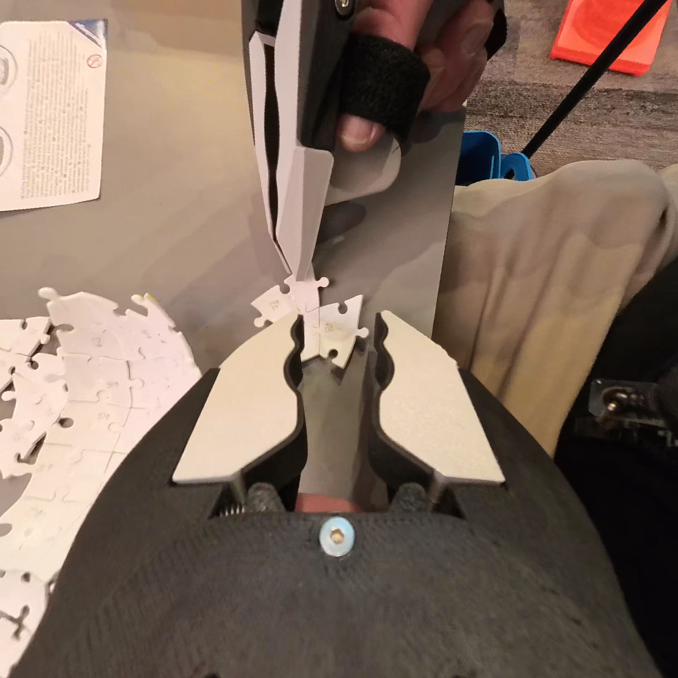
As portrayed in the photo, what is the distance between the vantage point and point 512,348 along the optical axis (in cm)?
16.6

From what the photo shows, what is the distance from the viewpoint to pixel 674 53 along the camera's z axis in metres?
0.913

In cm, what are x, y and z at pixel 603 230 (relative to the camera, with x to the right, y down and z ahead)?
(14.5, -6.0, 15.6)

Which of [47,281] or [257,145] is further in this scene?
[47,281]

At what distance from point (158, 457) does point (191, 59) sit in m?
0.266

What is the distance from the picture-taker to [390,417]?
0.075 metres

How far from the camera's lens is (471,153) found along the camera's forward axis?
0.689 meters

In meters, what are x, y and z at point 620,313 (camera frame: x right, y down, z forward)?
(0.144, -0.013, 0.145)

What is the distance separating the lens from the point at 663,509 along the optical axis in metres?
0.094

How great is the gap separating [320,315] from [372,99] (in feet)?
0.312

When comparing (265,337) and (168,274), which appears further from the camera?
(168,274)

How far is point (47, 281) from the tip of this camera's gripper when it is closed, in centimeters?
19.1

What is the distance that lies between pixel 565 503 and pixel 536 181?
224 mm

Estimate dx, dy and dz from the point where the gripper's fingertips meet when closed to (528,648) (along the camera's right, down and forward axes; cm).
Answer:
(2.5, 5.2, -10.5)

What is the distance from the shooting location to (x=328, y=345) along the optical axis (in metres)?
0.155

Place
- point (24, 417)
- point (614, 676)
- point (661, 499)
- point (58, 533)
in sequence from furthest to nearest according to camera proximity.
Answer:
point (24, 417) → point (58, 533) → point (661, 499) → point (614, 676)

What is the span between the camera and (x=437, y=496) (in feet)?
0.205

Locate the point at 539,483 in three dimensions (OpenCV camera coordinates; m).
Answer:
(0.043, 0.031, 0.060)

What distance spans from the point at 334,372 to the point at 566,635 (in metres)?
0.123

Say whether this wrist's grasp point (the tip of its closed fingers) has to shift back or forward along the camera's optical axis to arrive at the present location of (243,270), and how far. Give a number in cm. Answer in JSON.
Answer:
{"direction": "forward", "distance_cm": 2.8}

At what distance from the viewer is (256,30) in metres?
0.119

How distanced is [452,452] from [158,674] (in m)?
0.060

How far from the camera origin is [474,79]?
0.139 metres

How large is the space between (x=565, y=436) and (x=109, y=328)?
0.225 meters

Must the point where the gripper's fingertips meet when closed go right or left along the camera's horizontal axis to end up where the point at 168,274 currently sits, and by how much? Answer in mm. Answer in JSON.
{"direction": "left", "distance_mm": 105}

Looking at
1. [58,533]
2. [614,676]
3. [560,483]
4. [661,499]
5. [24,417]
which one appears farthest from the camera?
[24,417]

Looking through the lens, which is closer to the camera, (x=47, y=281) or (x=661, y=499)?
(x=661, y=499)
